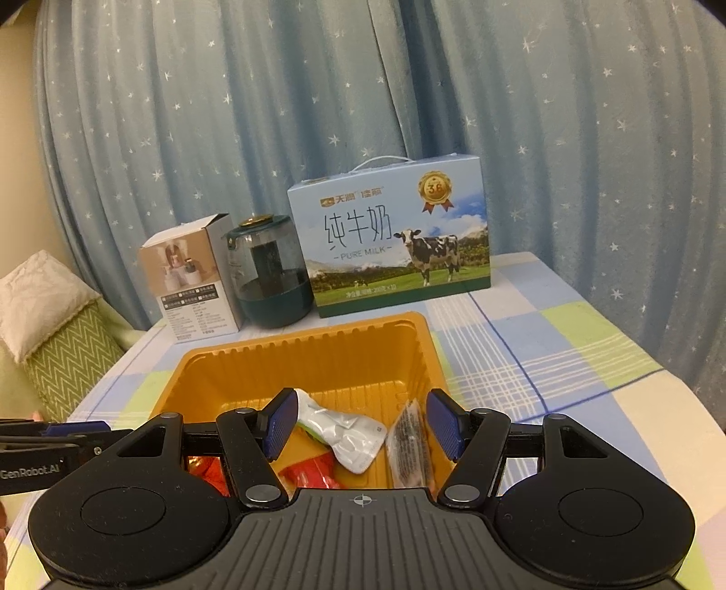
farther from camera: the silver-green packet at (349, 436) or pixel (169, 422)? Reply in plain English. -> Looks like the silver-green packet at (349, 436).
camera to the orange plastic tray at (295, 341) distance pls
(Unit: inches) A rough figure will do. Reply in plain English. -> 14 in from the camera.
Depth check: which is nearer the camera, pixel (575, 255) or pixel (203, 386)? Reply in plain English. -> pixel (203, 386)
distance camera pixel (350, 98)
(Unit: inches) A rough figure will do. Reply in plain English. -> Estimated at 21 in.
What's the depth to pixel (575, 379) in inches? A rough figure will do. Reply in plain English. -> I'd say 12 in.
Let me know the depth of pixel (642, 427). (Unit: inches) A rough figure will do. Reply in plain English. -> Its depth is about 9 in.
So how far is pixel (642, 427) from pixel (169, 422) in inches? A rough figure will do. Reply in plain English. -> approx 14 in
